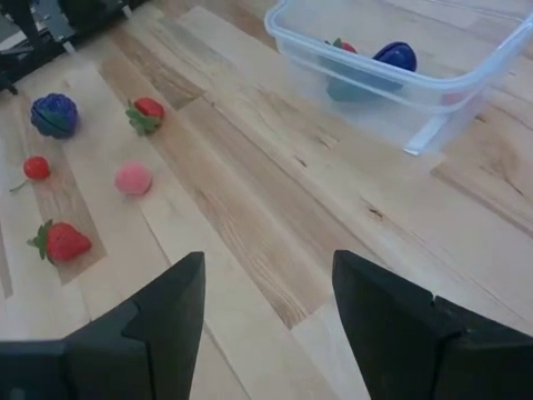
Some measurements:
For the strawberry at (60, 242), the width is 1.6 inches.
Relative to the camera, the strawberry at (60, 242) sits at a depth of 12.1 inches.
